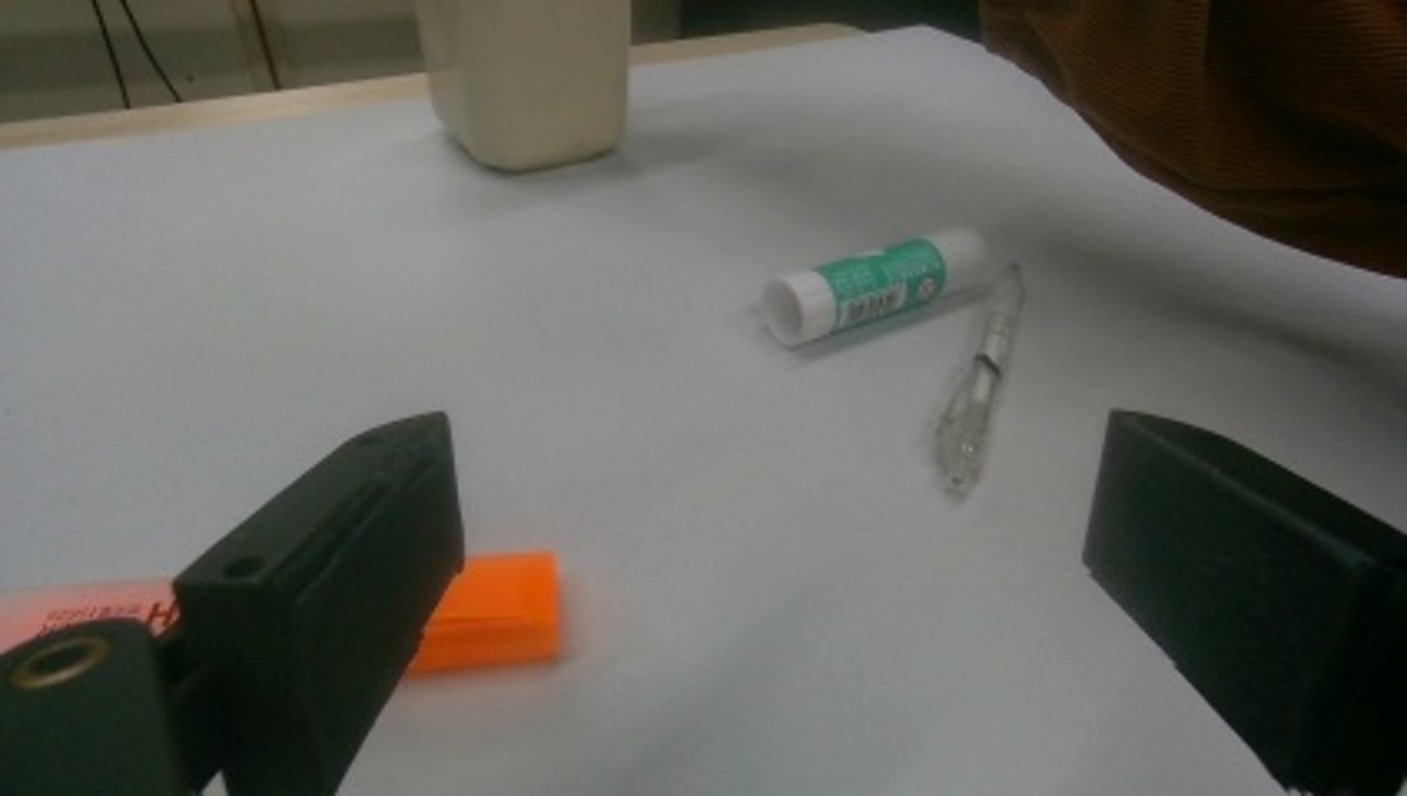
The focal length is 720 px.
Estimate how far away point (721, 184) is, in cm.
36.5
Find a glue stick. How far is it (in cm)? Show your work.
Location: (881, 283)
Edges: (867, 253), (886, 313)
Apparent span = √((886 − 867)² + (313 − 253)²) = 63 px
Physical span ≈ 2.4 cm
Distance from the camera = focal length × physical span ÷ apparent span = 720 × 2.4 ÷ 63 = 27.4 cm
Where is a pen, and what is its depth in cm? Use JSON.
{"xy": [963, 426], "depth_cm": 23.1}
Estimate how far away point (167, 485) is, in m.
0.193
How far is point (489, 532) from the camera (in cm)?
19.2
